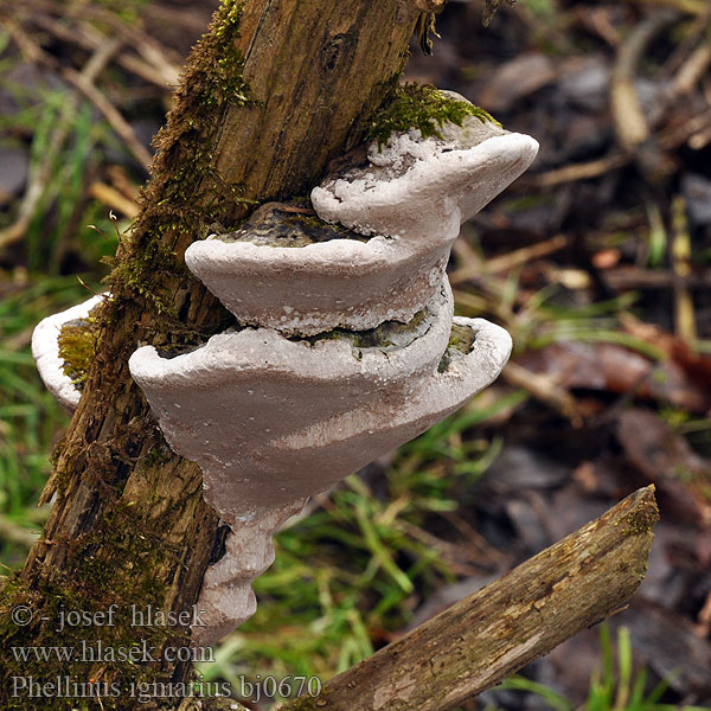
Measure how far the shelf fungus cap at (303, 421) and the bracket fungus at (328, 340) are from each other. Answer in m. Round it.
Answer:
Best guess: 0.03 m.
what is distance of the shelf fungus cap at (303, 421) to the camera
Answer in m. Round it.
Answer:
0.37 m or so.
Straight-line distance, the spot at pixel (556, 591) to the spot at pixel (623, 569) (m)? Round it.
Answer:
Around 0.02 m, point to point.
Please verify whether the lens is less than 0.8 m from the bracket fungus at (328, 340). Reply YES or NO.
Answer:
YES
Please tell me the depth of the spot at pixel (556, 591) as seen from the camera. Answer in m. Round it.
Answer:
Depth: 0.40 m.
Can you estimate how far the spot at pixel (295, 2) is from the spot at pixel (101, 380) (m)? Round it.
Answer:
Around 0.13 m, point to point.
